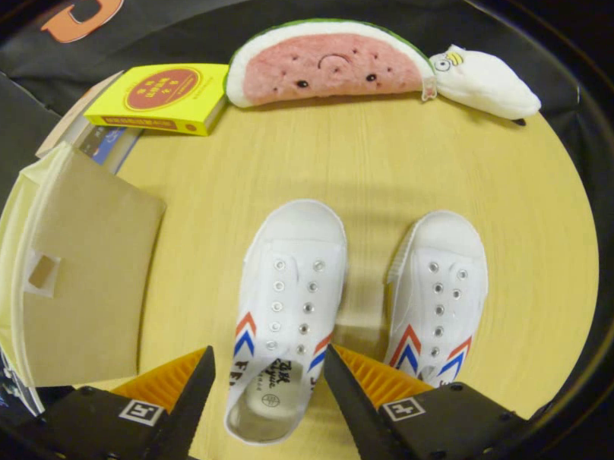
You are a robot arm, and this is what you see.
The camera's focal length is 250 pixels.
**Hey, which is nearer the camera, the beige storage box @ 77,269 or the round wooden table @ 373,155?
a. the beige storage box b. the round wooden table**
a

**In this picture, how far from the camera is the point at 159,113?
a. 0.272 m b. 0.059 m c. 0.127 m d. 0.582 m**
a

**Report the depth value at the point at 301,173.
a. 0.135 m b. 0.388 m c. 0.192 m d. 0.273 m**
d

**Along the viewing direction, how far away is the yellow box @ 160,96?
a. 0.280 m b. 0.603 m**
a

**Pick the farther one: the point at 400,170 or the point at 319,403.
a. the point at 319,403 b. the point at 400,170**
b

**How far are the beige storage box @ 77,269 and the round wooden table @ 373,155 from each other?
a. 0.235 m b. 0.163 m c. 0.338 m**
c

